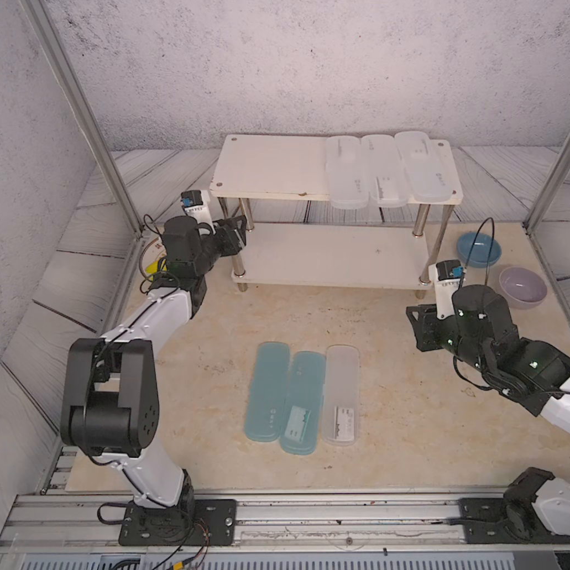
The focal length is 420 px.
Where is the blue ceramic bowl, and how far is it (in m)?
(476, 249), 1.157 m
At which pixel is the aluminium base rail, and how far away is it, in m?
(356, 526), 0.756 m
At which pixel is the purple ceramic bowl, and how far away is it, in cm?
(520, 287), 105.3 cm
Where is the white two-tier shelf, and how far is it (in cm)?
(283, 222), 127.5 cm
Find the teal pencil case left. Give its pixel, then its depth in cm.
(266, 399), 89.0 cm
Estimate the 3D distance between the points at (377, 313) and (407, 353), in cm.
12.7
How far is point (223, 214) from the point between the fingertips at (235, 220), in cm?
4.1
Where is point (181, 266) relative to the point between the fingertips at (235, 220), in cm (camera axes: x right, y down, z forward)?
-5.8, 9.6, -19.4
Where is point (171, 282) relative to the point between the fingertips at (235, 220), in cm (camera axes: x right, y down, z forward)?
-6.9, 12.2, -21.2
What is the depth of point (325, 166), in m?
0.851
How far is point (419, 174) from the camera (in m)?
0.822
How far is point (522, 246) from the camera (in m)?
1.192
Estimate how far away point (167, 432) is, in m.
0.857
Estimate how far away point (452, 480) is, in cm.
79.9
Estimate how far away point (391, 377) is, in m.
0.934
